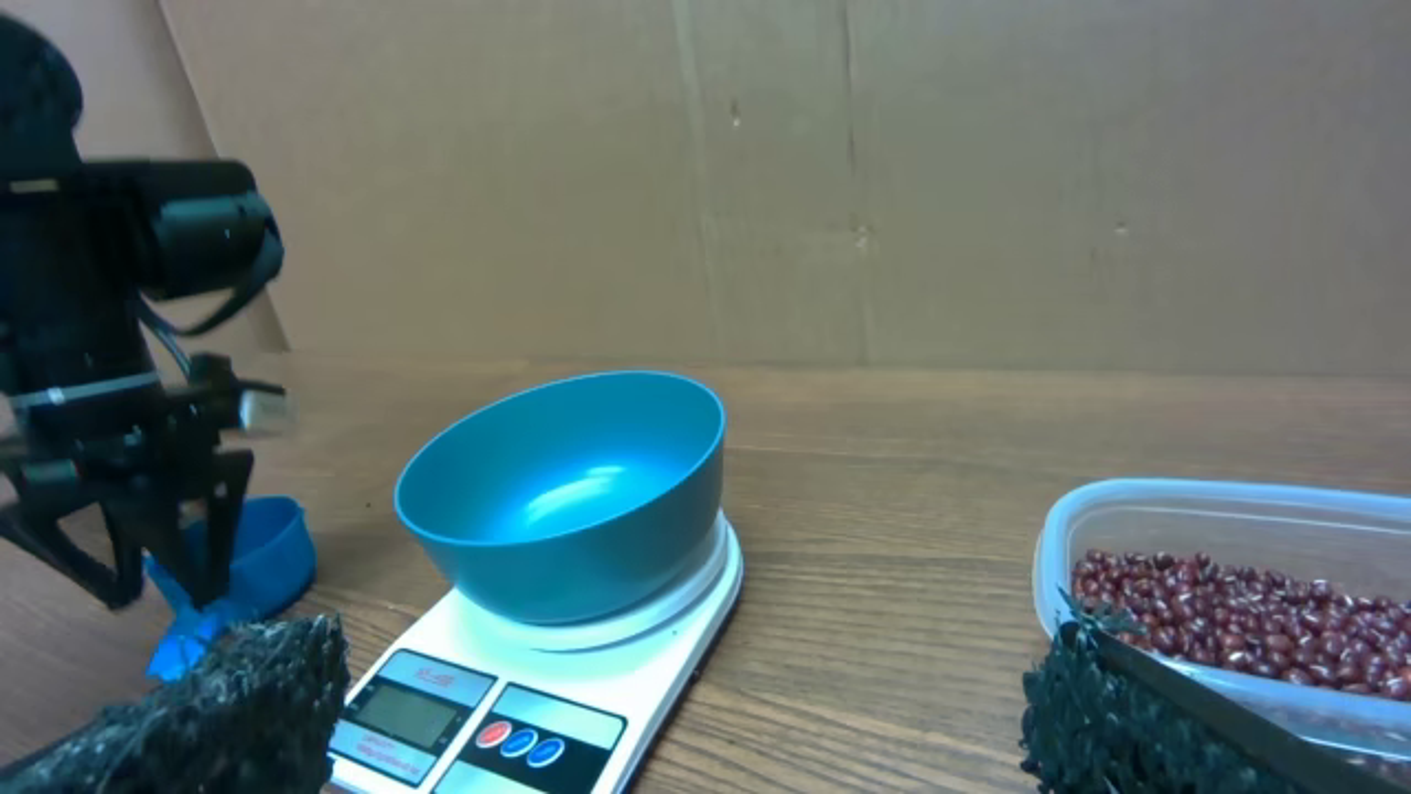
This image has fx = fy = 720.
Not the length, the width: how wide is the bright blue bowl @ (561,495)? Report lengths in cm.
13.5 centimeters.
Which one is more distant from the lens: the small blue scoop @ (272,559) or the white scale?
The small blue scoop.
Give the depth of the bright blue bowl @ (561,495) relative to the camera. Report lengths in cm.
43.3 centimeters.
